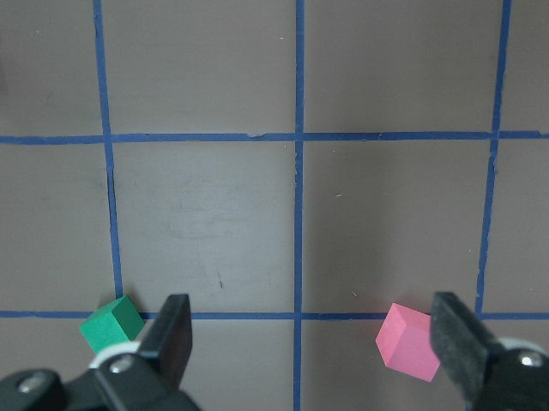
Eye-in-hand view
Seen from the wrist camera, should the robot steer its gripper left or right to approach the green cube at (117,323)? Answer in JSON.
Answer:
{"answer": "left"}
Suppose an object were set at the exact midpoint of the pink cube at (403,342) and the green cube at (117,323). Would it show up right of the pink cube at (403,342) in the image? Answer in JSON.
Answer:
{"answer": "no"}
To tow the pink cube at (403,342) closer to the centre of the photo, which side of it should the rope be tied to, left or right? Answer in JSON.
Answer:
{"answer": "left"}
